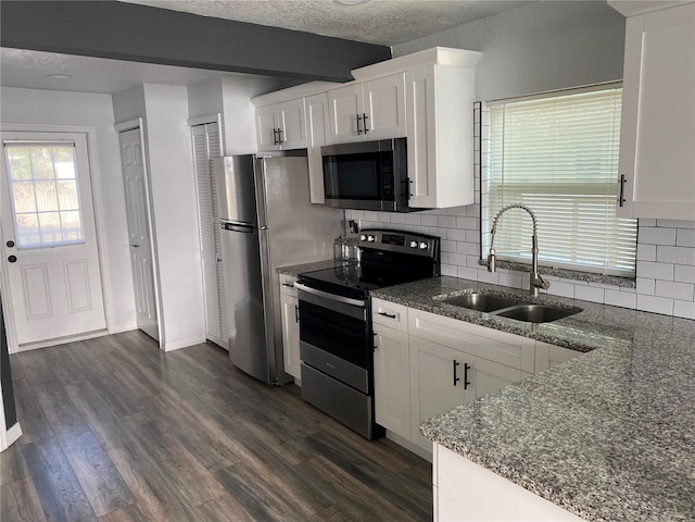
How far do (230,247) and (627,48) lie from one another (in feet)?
9.65

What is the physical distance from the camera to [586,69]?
2541mm

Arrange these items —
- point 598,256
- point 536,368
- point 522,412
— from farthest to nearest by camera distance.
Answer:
point 598,256
point 536,368
point 522,412

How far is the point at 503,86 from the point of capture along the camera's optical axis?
2.92m

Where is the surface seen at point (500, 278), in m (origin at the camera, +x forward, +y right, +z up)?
(3.08, 0.88, -0.10)

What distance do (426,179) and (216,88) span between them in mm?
2191

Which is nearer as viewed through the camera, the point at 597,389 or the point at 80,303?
the point at 597,389

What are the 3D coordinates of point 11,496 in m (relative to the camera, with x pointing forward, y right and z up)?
(2.73, -1.71, -1.20)

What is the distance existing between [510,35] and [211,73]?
2265 mm

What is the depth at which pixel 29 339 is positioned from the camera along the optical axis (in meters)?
5.07

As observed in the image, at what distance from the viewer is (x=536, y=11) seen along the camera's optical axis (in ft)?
8.86

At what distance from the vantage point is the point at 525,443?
1309 millimetres

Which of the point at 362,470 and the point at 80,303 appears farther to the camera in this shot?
the point at 80,303

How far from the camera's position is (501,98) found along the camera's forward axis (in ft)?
9.65

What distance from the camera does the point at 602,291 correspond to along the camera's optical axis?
2.64 meters

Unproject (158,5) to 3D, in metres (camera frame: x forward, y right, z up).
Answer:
(2.46, -0.87, 1.17)

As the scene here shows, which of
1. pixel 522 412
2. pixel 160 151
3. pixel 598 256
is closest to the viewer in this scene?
pixel 522 412

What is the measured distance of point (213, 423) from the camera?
345cm

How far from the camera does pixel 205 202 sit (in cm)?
482

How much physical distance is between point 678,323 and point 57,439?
3.47m

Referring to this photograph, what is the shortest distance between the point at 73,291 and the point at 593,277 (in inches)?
185

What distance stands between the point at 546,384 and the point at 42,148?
5.01 m

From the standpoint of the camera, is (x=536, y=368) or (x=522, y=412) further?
(x=536, y=368)
